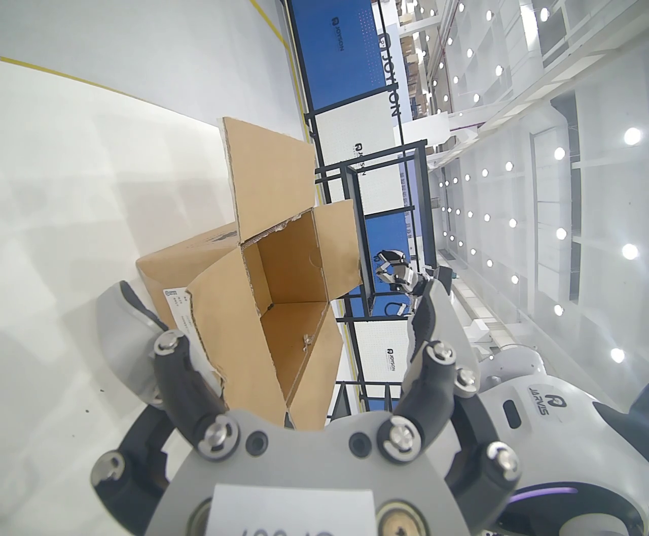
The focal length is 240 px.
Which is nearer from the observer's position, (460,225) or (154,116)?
(154,116)

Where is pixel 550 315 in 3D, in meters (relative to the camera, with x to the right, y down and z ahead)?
(4.294, 0.776, 4.076)

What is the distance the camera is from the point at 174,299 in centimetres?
30.1

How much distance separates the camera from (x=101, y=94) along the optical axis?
0.278 meters

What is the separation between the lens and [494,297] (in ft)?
17.510

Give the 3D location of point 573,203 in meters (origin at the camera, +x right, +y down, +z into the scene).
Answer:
(3.930, -1.033, 3.335)

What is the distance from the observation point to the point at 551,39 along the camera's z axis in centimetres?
270.0

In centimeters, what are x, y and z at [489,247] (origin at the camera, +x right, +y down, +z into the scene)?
(404.2, -55.1, 533.4)

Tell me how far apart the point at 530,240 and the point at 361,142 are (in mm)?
3764

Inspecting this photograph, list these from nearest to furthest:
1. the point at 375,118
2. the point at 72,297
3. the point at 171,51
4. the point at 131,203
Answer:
the point at 72,297 → the point at 131,203 → the point at 171,51 → the point at 375,118

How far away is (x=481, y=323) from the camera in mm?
4971

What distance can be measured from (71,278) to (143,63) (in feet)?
4.335

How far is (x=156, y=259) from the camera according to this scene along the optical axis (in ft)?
0.958

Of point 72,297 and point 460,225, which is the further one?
point 460,225

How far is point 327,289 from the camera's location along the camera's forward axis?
0.582 metres

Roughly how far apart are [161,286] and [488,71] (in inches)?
235.32

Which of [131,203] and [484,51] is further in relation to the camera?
[484,51]

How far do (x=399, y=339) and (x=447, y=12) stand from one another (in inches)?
221.24

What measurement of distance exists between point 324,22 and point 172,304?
3.805 meters

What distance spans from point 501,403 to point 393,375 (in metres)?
3.412

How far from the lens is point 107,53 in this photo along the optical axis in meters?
0.864

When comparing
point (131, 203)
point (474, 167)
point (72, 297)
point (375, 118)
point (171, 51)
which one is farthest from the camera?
point (474, 167)

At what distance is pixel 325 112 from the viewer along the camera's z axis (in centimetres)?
304.2
